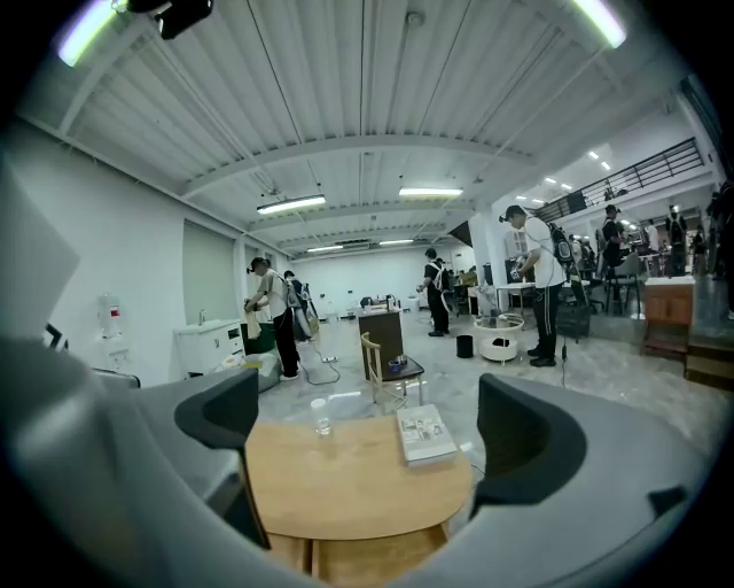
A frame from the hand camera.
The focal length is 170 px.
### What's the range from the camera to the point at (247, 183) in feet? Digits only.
6.9

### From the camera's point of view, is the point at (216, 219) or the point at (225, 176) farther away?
point at (216, 219)

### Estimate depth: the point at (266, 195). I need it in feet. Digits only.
8.4

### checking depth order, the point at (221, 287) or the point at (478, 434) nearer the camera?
point at (478, 434)

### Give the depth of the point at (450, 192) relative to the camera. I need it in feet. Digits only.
8.6

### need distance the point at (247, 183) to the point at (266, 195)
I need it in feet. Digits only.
1.6

